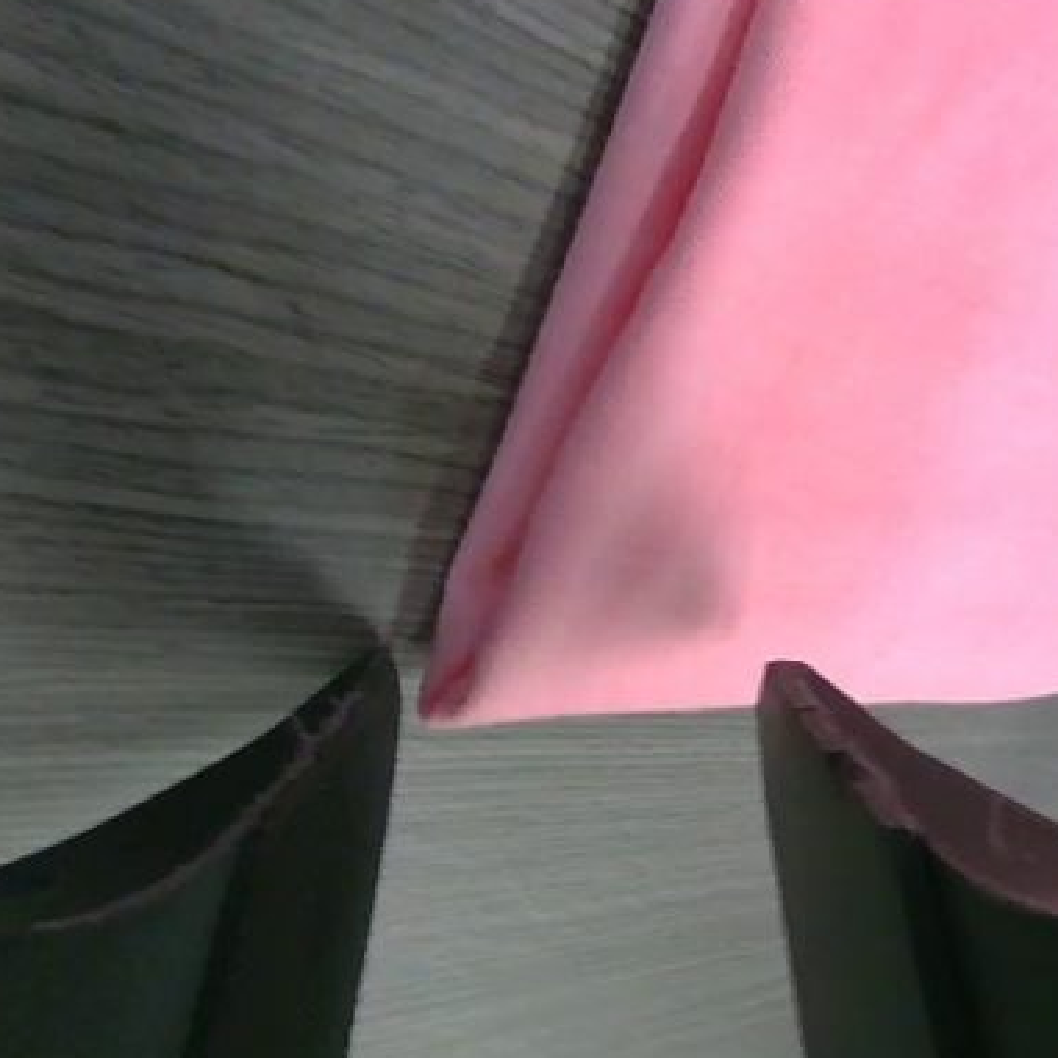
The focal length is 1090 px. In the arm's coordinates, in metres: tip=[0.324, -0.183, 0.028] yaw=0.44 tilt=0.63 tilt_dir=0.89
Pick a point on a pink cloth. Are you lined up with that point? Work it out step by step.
Pink cloth: pixel (1031, 215)
Spot straight below the gripper: (566, 655)
Error right in the picture ≈ 0.075 m
Error up in the picture ≈ 0.051 m
Picture right, in the arm's axes = (cos(yaw), sin(yaw)) = (cos(0.44), sin(0.44)) = (0.905, 0.426)
Picture up, in the arm's axes = (-sin(yaw), cos(yaw)) = (-0.426, 0.905)
Move = error right * picture right + error up * picture up = 0.075 * (0.905, 0.426) + 0.051 * (-0.426, 0.905) = (0.046, 0.078) m
New position = tip + move = (0.324, -0.183) + (0.046, 0.078) = (0.370, -0.105) m
Length of the move = sqrt(0.046^2 + 0.078^2) = 0.091 m
Lined up (within 0.02 m)? 0.091 >= 0.02, so no
